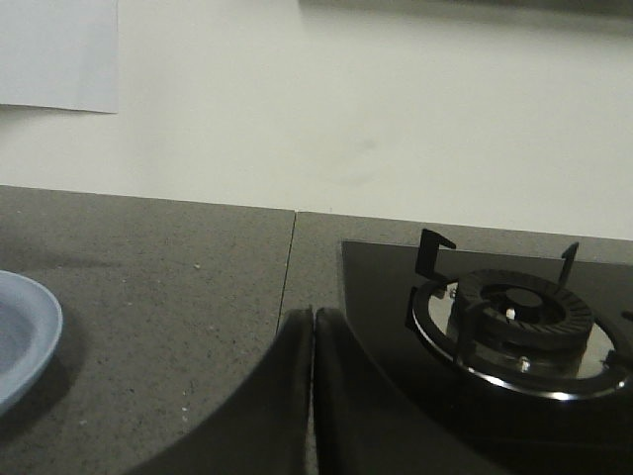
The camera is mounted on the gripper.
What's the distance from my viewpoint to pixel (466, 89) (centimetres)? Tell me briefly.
From the viewpoint of this photo, pixel (466, 89) is 62.9 cm away.
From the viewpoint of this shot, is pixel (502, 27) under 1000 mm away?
Yes
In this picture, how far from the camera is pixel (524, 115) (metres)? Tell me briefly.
The distance from the camera to pixel (524, 115) is 0.641 m.
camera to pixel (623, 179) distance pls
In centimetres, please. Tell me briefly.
Looking through the camera, pixel (623, 179) is about 67.8 cm away.
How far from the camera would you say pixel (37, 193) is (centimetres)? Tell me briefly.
From where the picture was taken, pixel (37, 193) is about 65.7 cm away.
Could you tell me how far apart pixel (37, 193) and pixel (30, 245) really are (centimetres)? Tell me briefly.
The distance separating pixel (37, 193) and pixel (30, 245) is roughly 16.6 cm.
